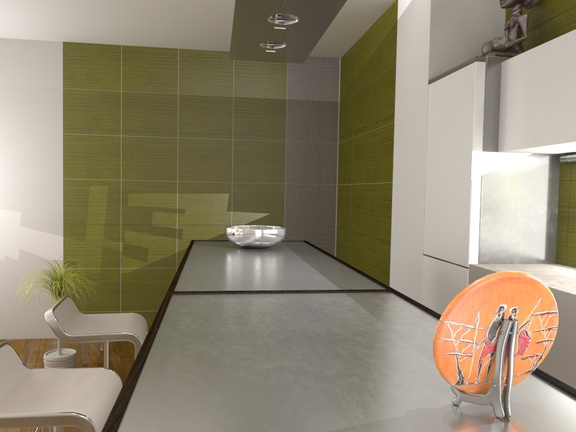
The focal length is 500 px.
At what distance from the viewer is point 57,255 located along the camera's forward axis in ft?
15.3

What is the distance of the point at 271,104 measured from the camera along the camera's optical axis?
4.88 m

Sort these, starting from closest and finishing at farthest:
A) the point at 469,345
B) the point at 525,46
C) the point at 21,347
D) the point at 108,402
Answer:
the point at 469,345
the point at 108,402
the point at 525,46
the point at 21,347

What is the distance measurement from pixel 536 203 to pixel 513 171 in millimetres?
205

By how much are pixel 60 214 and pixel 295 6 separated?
3.83 meters

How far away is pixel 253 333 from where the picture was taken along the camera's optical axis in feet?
3.32

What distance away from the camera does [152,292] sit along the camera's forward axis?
480 centimetres

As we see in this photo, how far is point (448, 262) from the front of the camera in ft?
8.67

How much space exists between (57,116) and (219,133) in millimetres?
1484

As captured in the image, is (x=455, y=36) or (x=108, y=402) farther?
(x=455, y=36)

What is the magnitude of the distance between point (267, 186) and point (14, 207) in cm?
234

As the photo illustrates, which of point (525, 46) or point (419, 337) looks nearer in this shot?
point (419, 337)

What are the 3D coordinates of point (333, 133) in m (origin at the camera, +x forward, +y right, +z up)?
(4.98, 0.45, 0.82)

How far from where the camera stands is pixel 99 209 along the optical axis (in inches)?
185

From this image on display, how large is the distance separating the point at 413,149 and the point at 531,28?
90cm

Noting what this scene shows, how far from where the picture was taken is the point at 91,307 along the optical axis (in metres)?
4.73

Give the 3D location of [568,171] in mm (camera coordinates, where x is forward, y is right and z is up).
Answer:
(2412, 1359, 214)

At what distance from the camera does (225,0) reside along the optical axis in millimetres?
3512

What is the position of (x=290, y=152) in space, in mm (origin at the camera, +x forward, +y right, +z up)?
(4929, 25, 631)

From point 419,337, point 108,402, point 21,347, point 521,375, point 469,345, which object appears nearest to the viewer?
point 469,345

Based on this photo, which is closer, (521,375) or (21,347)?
(521,375)

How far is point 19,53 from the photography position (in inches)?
178

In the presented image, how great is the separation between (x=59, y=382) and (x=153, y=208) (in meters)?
3.14
